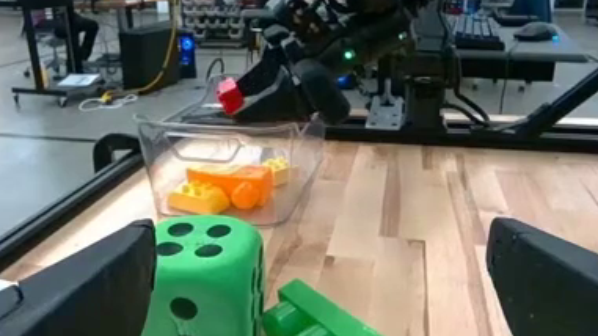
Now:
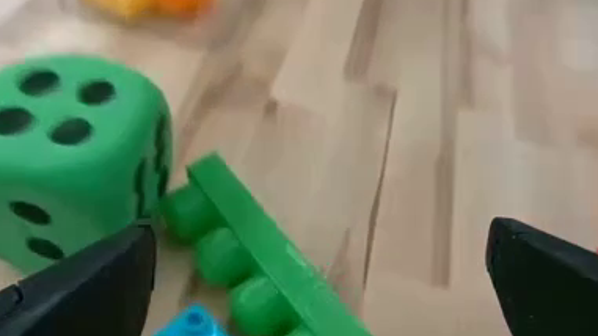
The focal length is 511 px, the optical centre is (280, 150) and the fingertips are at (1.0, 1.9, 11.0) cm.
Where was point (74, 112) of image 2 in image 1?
[207, 241]
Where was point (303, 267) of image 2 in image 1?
out of view
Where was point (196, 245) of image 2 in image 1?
out of view
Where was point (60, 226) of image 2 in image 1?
[202, 317]
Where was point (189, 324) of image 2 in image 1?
out of view
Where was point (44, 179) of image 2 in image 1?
[196, 276]
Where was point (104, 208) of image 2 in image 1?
[234, 296]
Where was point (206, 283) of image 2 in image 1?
out of view
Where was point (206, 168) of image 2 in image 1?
[292, 288]
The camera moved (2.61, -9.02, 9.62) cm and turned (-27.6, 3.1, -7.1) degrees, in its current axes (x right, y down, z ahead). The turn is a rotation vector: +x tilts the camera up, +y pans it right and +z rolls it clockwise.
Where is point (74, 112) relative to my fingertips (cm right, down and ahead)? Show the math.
Match in image 1: (207, 241)
Lens distortion: small
Without the rotation = (207, 241) rotated by (27.6, -3.1, 7.1) degrees = (180, -23)
Parallax in y = -23 - 112 = -135 px
Pixels from centre = -23 - 150 = -173 px
Depth = (focal length · move down - pixels from centre · move ahead) / parallax = (511 · (-9.02) - (-173) · 9.62) / (-135) = (-4609.22 - (-1664.26)) / (-135) = -2944.96 / (-135) = 21.8 cm
Right of the camera = (x - centre x) · depth / focal length = (74 - 280) · 21.8 / 511 = -8.8 cm
Down from the camera = (y - centre y) · depth / focal length = (112 - 150) · 21.8 / 511 = -1.6 cm
From the fingertips = (right, down, depth) - fingertips = (-8.8, -1.6, 21.8) - (1.0, 1.9, 11.0) = (-9.8, -3.5, 10.8) cm
Between the fingers? no
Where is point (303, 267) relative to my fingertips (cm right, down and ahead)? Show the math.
Match in image 1: out of view, so can't triangulate
Estimated depth ≈ 23.2 cm
Right of the camera = (x - centre x) · depth / focal length = (303 - 280) · 23.2 / 511 = 1.0 cm
Down from the camera = (y - centre y) · depth / focal length = (267 - 150) · 23.2 / 511 = 5.3 cm
From the fingertips = (right, down, depth) - fingertips = (1.0, 5.3, 23.2) - (1.0, 1.9, 11.0) = (0.0, 3.4, 12.2) cm
Between the fingers? no
